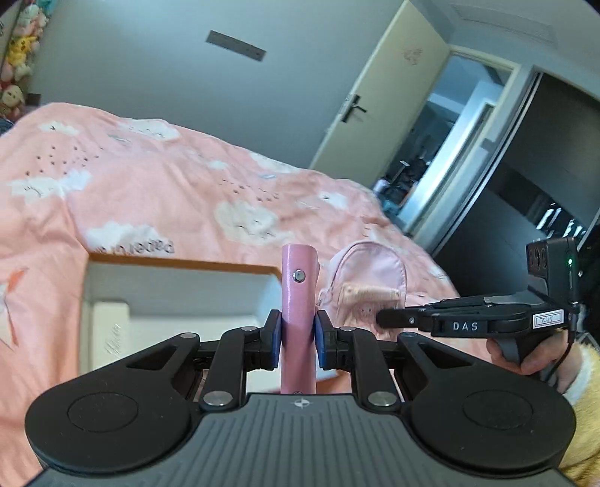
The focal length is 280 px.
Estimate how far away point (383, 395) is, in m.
0.061
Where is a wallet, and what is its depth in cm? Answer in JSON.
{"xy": [298, 285], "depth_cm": 12.8}
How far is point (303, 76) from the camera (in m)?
1.549
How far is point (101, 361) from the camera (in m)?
0.254
